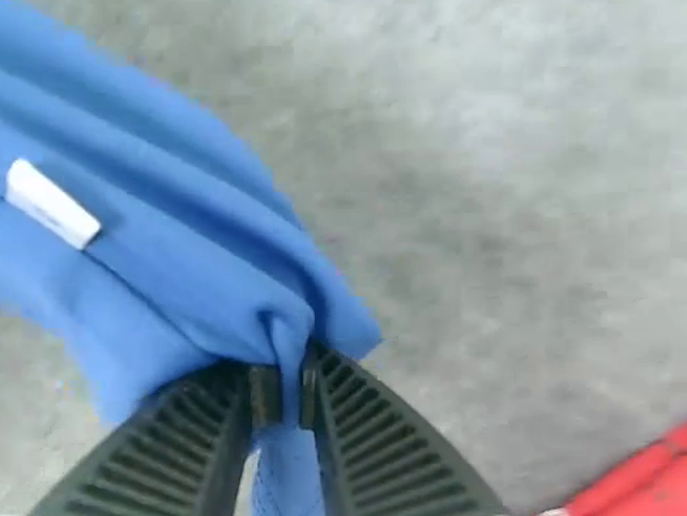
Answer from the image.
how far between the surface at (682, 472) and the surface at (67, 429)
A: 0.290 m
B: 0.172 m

A

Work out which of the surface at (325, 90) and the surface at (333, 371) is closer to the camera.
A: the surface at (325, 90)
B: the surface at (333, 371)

B

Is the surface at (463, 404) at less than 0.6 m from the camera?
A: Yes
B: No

A

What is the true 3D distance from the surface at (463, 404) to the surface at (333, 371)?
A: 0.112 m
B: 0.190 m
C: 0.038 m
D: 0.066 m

B

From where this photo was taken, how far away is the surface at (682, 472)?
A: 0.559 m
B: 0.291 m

B

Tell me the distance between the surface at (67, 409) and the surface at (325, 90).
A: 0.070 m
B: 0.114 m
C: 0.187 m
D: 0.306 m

C

